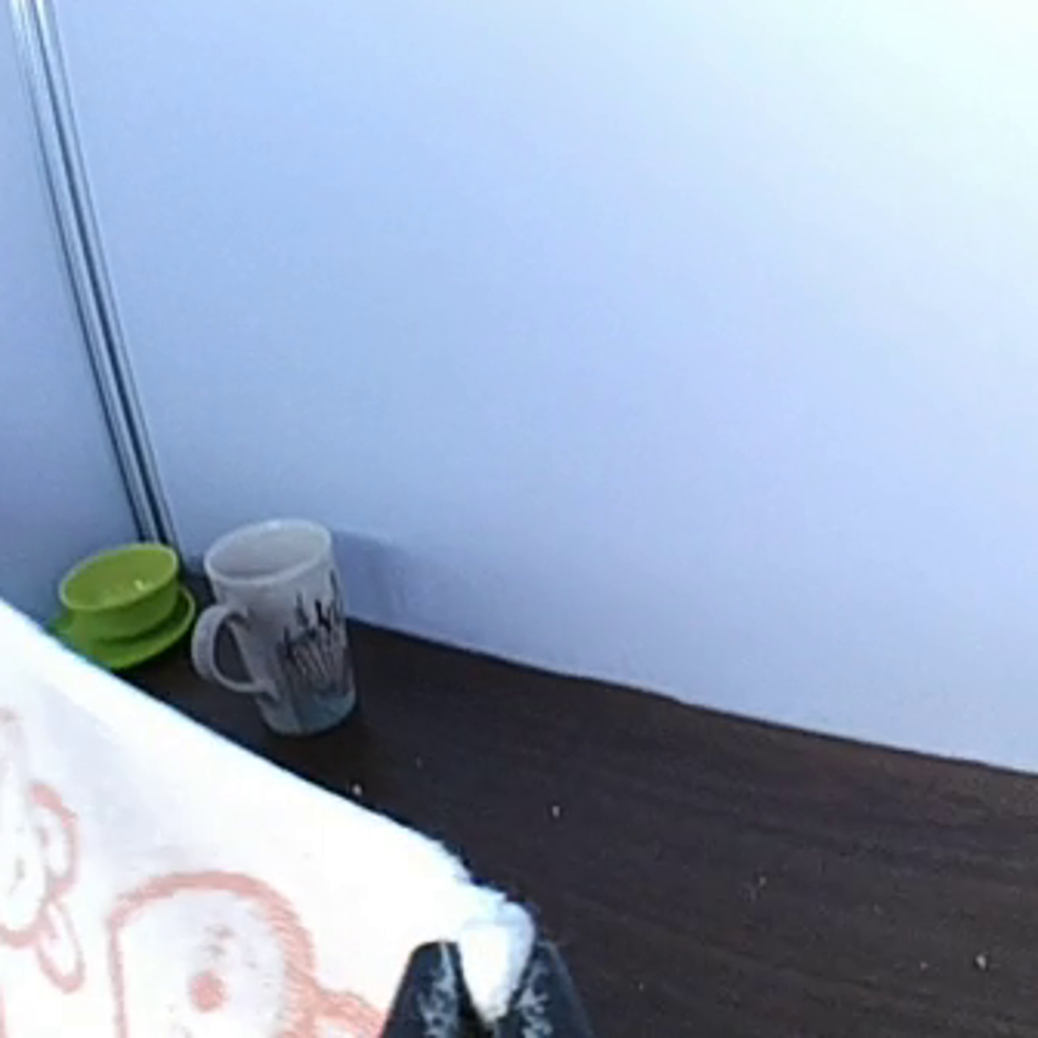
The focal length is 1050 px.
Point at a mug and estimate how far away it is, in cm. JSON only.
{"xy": [276, 579], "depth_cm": 68.9}
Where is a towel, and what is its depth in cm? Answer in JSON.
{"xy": [205, 1017], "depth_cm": 12.4}
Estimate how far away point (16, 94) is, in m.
0.852
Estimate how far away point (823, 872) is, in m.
0.540
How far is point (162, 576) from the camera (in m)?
0.921
